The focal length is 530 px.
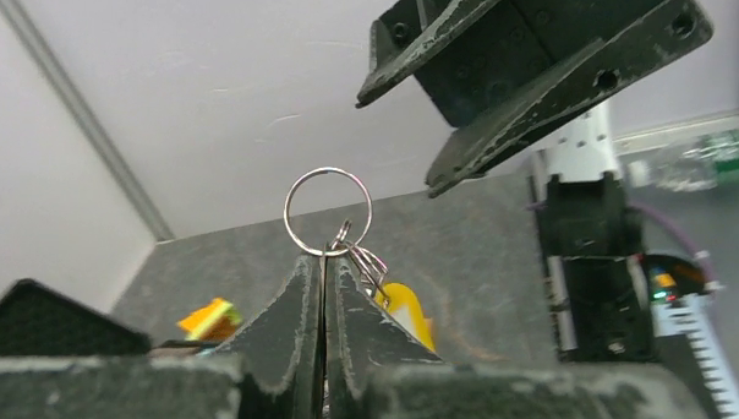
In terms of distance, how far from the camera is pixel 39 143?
824mm

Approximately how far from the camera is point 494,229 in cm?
72.8

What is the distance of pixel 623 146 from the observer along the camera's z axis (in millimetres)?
777

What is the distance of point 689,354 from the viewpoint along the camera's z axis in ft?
1.643

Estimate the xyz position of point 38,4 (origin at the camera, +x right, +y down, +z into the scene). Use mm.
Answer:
(-531, -329, 797)

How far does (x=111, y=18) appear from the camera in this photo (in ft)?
2.616

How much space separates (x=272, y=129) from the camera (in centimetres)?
87.8

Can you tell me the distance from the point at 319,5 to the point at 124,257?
0.583 metres

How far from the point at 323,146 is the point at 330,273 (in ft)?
2.534

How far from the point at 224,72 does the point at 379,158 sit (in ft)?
0.944

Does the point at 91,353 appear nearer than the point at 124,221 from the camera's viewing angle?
Yes

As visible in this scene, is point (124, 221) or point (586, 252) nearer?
point (586, 252)

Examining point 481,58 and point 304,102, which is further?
point 304,102

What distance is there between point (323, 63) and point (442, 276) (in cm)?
36.3

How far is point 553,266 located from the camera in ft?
2.036

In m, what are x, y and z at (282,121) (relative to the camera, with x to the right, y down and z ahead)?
(-0.146, -0.145, 0.867)

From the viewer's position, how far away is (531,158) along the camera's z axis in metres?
0.832
